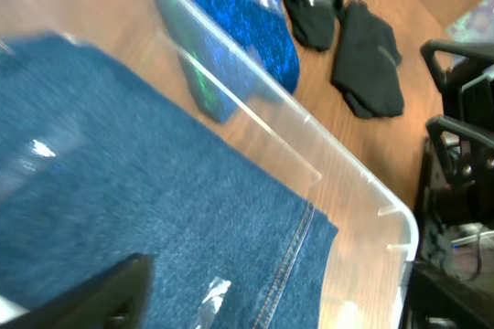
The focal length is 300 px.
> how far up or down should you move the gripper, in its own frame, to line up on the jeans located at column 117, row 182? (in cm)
2.9 centimetres down
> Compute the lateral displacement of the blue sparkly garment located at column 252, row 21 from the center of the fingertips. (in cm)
3.5 centimetres left
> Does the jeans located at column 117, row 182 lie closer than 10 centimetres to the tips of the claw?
no
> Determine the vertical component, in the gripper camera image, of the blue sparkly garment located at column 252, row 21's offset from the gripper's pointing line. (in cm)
7.1 centimetres up
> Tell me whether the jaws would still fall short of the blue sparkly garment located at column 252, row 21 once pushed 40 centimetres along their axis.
no
